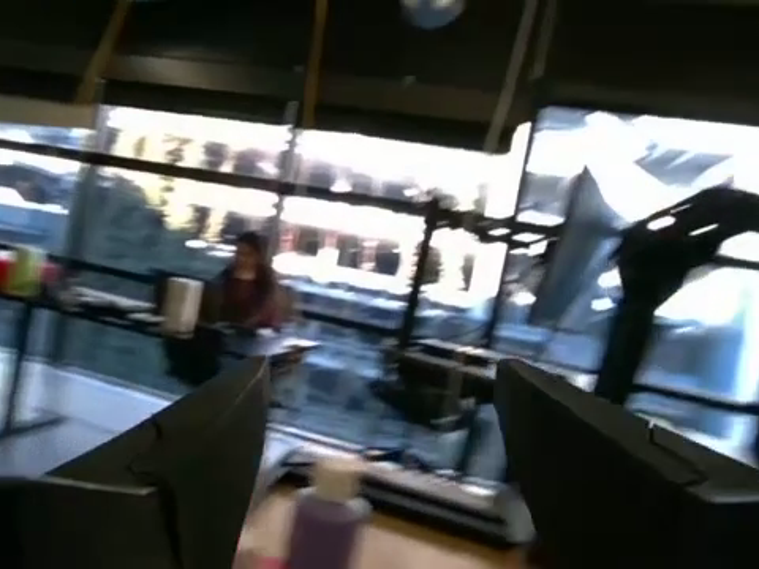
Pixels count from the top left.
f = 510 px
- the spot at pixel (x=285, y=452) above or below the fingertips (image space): below
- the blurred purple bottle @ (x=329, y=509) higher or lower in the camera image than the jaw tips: lower
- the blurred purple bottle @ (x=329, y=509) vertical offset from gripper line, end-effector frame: down: 7.6 inches
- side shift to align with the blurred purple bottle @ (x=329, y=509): left: 0.5 inches
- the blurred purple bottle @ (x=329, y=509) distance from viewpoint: 13.0 inches
